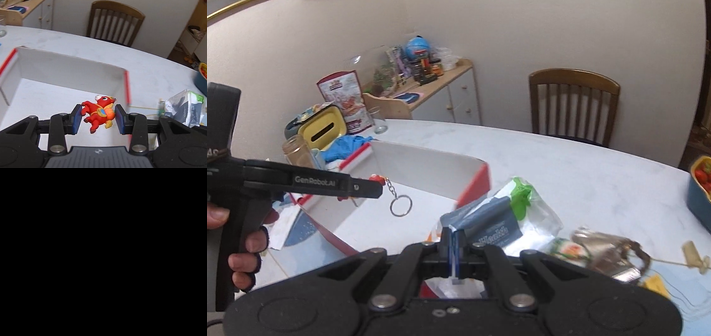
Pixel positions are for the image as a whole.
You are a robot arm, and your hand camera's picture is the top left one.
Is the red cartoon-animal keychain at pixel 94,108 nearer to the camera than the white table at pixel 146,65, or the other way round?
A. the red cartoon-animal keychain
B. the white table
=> A.
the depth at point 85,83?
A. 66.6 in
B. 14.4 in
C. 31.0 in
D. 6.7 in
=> B.
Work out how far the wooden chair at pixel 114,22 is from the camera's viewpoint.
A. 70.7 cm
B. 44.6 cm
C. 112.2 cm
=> C.
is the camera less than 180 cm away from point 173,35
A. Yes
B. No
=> A.
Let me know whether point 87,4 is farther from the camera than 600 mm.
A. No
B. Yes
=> B.
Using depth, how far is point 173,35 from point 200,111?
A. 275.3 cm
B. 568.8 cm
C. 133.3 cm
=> C.
